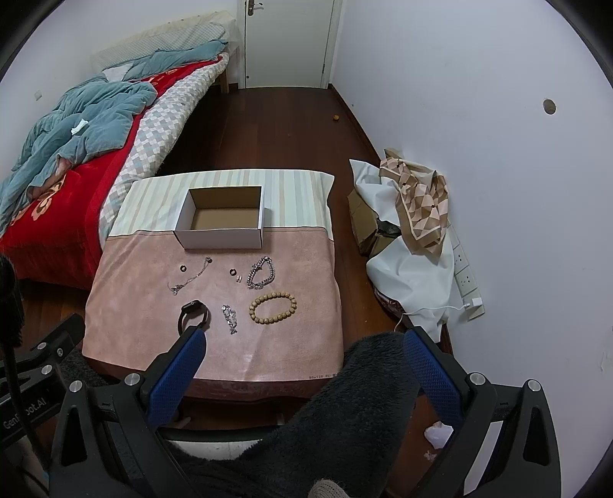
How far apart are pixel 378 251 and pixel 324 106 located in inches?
62.61

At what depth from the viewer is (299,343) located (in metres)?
0.405

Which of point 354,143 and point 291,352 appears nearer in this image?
point 291,352

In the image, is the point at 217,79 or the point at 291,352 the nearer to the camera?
the point at 291,352

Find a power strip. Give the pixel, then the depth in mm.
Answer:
(466, 276), 704 mm

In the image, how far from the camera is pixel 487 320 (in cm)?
59.9

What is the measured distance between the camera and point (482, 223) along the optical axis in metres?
0.611

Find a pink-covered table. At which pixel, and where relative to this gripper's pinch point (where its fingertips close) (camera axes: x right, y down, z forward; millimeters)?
[130,330], offset (-355, 105, 240)

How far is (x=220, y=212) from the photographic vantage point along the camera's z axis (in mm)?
528

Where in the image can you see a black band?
[192, 314]

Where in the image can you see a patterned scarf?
(418, 207)

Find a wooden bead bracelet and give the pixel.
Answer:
(273, 307)

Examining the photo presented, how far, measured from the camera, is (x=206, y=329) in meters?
0.397

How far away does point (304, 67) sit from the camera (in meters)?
1.782

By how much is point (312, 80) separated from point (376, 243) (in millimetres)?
2089

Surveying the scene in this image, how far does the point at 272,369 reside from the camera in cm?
37.7

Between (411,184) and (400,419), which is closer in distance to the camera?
(400,419)

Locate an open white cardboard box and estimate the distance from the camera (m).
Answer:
(221, 220), 0.517 m

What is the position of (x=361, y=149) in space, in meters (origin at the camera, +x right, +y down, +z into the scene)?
(0.388, -0.763, 1.466)

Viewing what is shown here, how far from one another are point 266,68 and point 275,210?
2168 mm

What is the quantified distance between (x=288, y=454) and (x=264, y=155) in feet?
4.672

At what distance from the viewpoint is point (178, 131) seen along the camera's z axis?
0.772 metres

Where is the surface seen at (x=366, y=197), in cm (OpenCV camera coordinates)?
(25.3, -25.9, 92.3)
